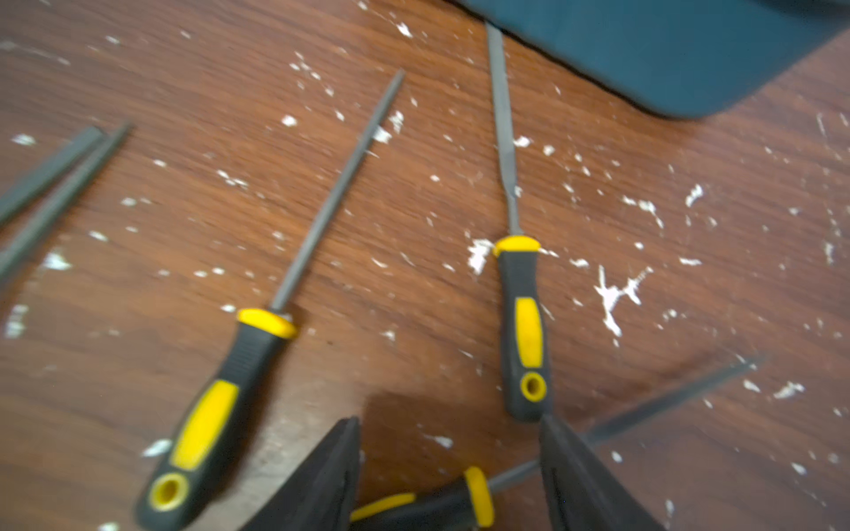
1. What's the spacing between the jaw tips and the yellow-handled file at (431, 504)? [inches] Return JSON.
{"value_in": 0.8}
